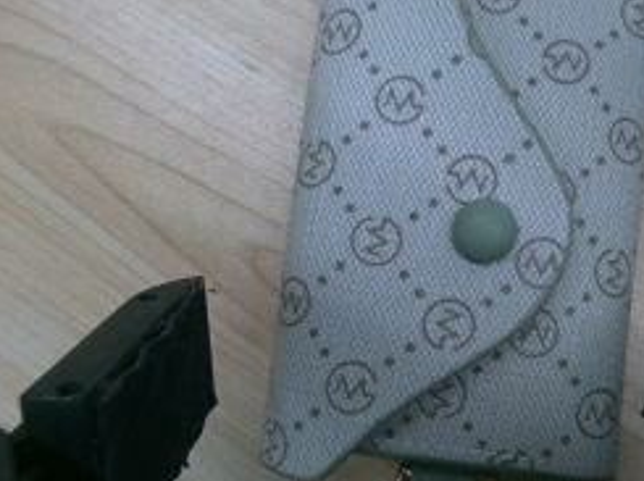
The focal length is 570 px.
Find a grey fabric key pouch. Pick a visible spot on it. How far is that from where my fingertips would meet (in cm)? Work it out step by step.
Where the fingertips would meet: at (425, 303), depth ~ 11.2 cm
Grey fabric key pouch: at (448, 361), depth ~ 9.4 cm
Forward = object depth - fingertip depth = 9.4 - 11.2 = -1.8 cm
Right of the fingertips ~ 0.2 cm
Down from the fingertips ~ 0.8 cm
Total distance = sqrt(forward**2 + right**2 + down**2) = sqrt((-1.8)**2 + 0.2**2 + 0.8**2) = 2.0 cm
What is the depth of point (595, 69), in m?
0.104
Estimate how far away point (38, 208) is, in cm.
12.2
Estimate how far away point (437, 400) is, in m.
0.098
